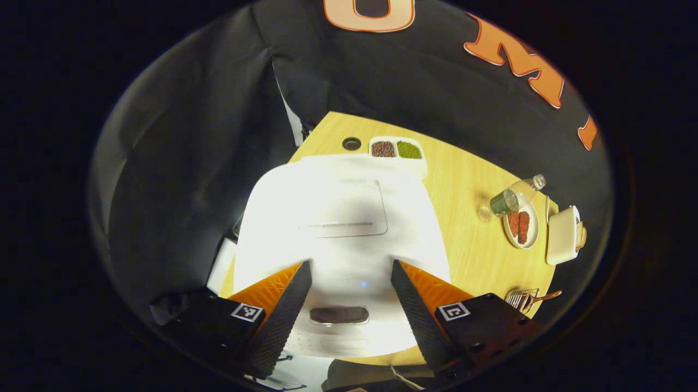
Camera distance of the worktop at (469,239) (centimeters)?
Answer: 34.7 centimeters
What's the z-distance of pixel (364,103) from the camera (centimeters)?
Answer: 59.0 centimeters
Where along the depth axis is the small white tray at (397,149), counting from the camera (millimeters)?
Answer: 475 millimeters
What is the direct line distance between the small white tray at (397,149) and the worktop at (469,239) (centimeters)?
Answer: 34.3 centimeters
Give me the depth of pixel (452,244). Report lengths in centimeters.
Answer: 34.6 centimeters
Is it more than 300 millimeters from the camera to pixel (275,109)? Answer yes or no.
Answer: yes
